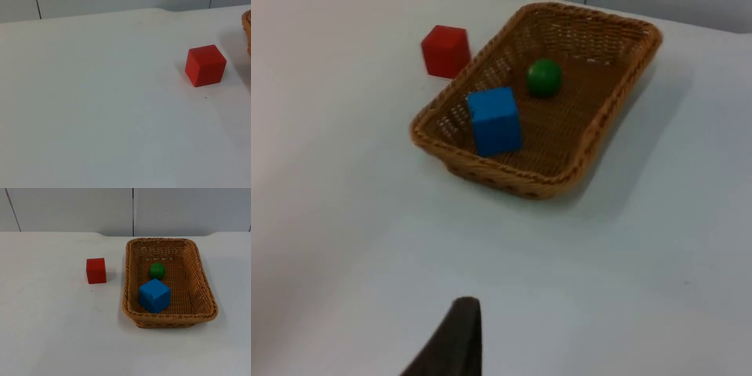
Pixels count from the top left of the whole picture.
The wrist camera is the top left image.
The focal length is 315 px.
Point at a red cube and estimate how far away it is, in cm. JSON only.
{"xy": [204, 65], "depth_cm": 52.4}
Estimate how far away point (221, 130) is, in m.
0.494
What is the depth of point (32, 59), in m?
0.654
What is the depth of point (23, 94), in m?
0.585
